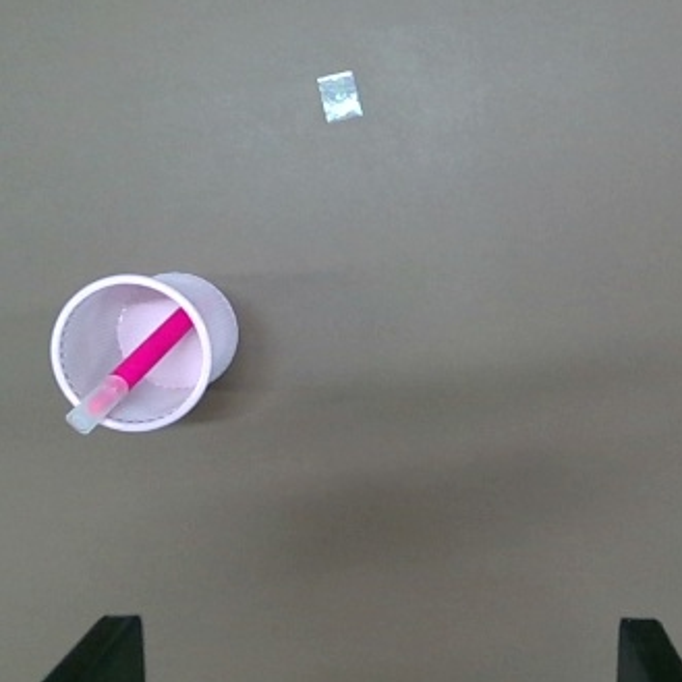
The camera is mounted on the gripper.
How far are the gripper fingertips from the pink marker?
0.337 m
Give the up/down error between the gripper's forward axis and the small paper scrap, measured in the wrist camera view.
up by 0.186 m
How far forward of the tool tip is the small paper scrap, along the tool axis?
0.382 m
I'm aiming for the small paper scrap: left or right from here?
left
